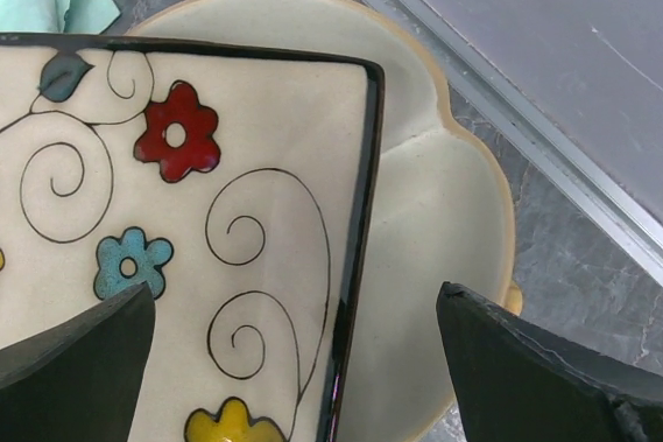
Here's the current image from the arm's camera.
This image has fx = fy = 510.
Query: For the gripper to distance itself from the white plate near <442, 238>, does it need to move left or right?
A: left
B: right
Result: A
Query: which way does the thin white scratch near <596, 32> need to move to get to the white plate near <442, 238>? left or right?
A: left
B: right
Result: A
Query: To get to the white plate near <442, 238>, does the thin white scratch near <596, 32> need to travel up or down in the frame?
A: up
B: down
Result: B
